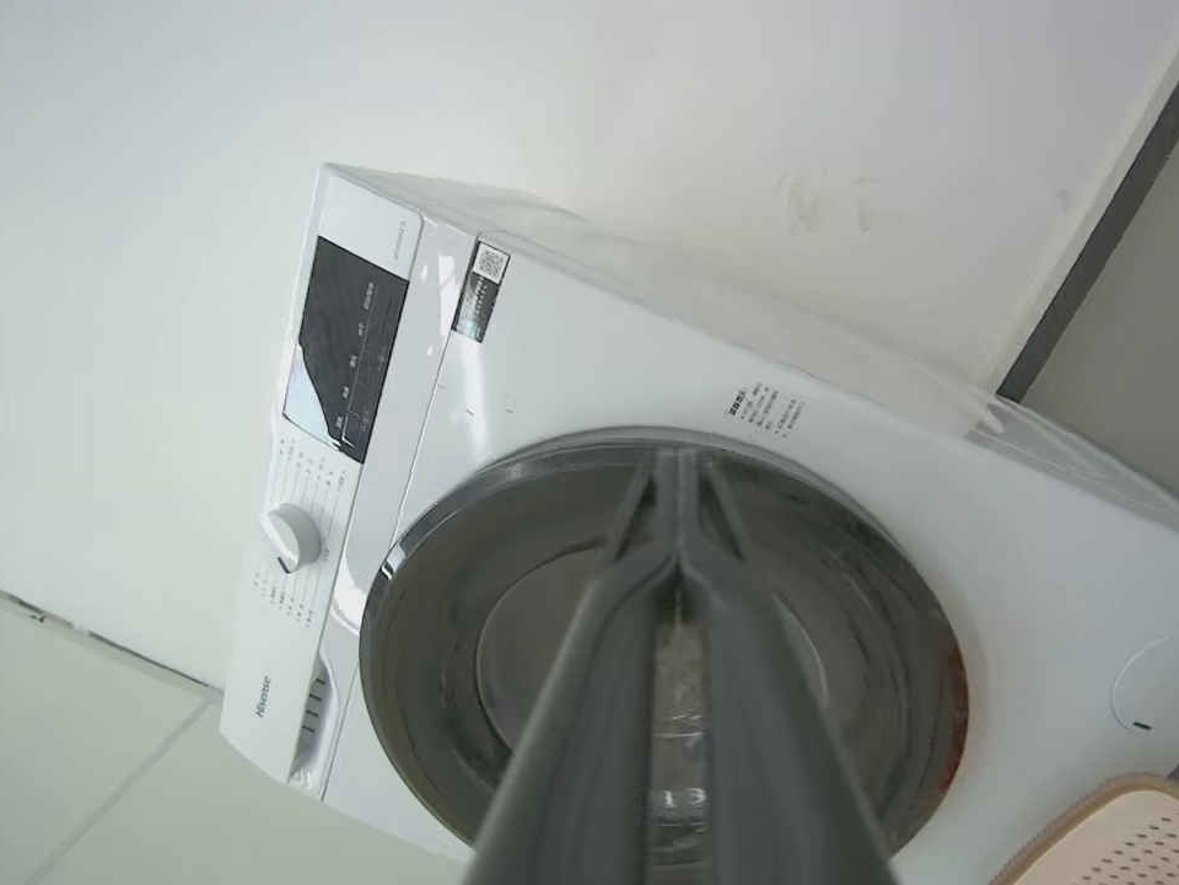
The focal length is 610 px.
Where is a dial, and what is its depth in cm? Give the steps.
Location: (291, 538)
Edge pixels: (278, 506), (308, 563)
Size in the image = √((308 − 278)² + (563 − 506)²) = 64 px
True size ≈ 5.5 cm
Distance from the camera = focal length × true size / size in the image = 610 × 5.5 / 64 = 52.4 cm
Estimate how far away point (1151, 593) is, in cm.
45.7
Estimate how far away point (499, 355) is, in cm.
43.7
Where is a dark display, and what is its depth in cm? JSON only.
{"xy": [349, 352], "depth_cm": 45.9}
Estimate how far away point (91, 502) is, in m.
1.30
